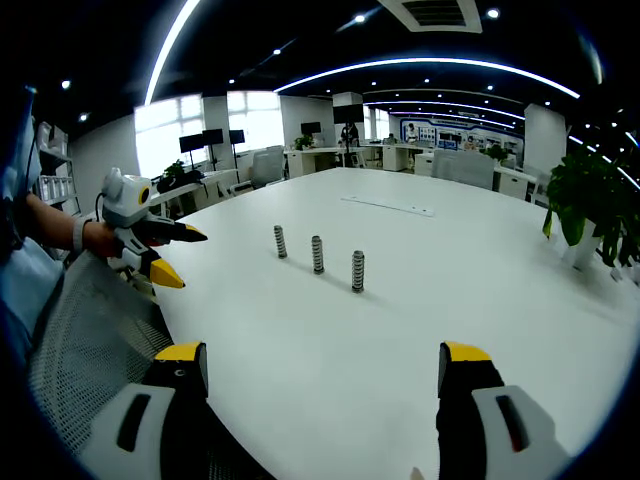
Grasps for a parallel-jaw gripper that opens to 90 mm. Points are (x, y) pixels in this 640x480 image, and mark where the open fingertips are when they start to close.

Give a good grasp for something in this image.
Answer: [[338, 272], [378, 272]]

